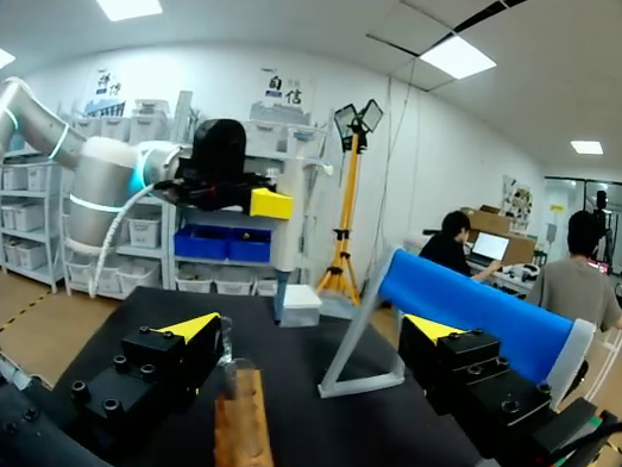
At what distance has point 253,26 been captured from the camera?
170.3cm

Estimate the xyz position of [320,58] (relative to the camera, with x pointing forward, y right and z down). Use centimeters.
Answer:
(222.5, 9.8, -186.5)

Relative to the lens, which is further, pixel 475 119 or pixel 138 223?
pixel 475 119

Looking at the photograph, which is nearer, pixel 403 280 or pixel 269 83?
pixel 403 280

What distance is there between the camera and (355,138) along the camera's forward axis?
1770 millimetres

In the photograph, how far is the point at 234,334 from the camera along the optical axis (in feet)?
1.735

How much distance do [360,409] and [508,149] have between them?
15.275ft

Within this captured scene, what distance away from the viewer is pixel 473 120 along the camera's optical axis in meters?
2.852

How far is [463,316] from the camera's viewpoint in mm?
196

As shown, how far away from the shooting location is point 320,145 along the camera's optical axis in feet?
6.360

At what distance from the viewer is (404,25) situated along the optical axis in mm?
1448

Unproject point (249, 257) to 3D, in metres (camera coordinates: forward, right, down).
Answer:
(1.829, -0.460, 0.181)

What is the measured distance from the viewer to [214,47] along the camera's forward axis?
193.2cm

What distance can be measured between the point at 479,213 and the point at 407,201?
105.7cm

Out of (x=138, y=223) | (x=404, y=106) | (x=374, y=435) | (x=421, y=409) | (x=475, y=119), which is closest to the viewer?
(x=374, y=435)

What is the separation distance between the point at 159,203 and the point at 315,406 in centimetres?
182.0

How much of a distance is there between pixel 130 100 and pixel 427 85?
3.377m

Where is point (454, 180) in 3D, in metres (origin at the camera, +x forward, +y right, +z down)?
(2.901, 1.913, -0.700)

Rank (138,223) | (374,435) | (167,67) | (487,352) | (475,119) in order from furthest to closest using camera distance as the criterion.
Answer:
(475,119)
(167,67)
(138,223)
(374,435)
(487,352)

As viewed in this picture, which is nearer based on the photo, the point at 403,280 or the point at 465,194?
the point at 403,280

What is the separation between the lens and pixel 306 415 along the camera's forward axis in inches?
12.51

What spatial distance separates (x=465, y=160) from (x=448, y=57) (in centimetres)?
160.8

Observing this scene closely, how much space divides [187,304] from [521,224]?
16.771ft
